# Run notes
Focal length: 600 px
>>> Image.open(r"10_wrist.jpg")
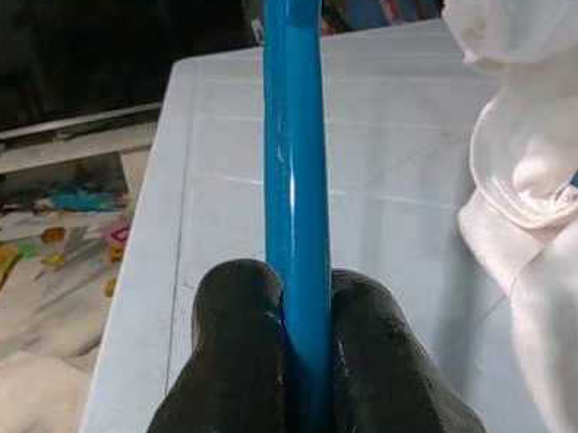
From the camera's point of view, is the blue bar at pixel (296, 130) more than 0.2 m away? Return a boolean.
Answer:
False
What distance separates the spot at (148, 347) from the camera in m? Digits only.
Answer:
0.229
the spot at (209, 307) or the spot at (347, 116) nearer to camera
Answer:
spot at (209, 307)
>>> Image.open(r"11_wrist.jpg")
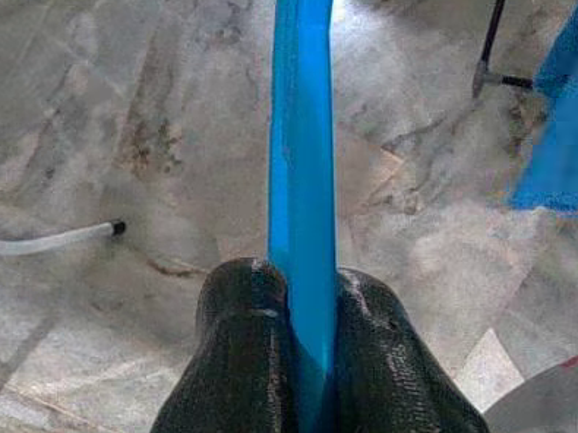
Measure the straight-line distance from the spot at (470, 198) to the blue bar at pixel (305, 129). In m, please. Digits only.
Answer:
1.086
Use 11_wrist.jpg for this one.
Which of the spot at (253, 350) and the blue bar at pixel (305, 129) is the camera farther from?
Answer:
blue bar at pixel (305, 129)
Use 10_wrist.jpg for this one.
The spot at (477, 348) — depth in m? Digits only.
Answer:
0.206
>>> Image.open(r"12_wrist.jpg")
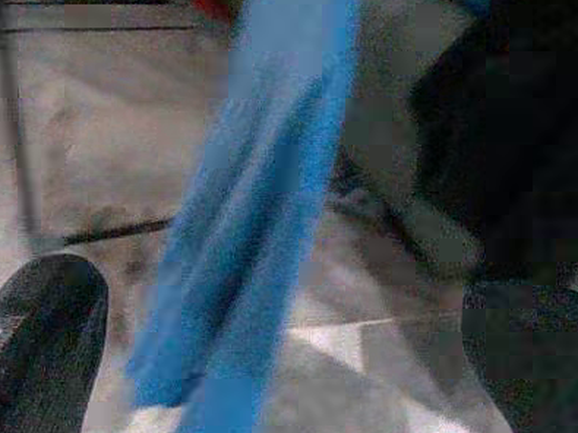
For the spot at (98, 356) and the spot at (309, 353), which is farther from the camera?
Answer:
spot at (309, 353)
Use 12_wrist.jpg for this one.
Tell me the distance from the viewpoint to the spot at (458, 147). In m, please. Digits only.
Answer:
0.626
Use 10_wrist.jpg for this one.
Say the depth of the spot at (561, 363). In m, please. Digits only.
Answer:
0.184
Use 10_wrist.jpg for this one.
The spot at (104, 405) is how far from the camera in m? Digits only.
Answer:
0.201
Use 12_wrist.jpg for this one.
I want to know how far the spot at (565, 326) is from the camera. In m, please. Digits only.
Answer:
0.076
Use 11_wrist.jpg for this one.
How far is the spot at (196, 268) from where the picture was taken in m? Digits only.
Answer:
1.007
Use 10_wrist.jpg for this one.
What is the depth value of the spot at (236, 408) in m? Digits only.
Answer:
0.061
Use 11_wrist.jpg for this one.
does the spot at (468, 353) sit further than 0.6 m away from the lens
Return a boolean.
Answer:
True
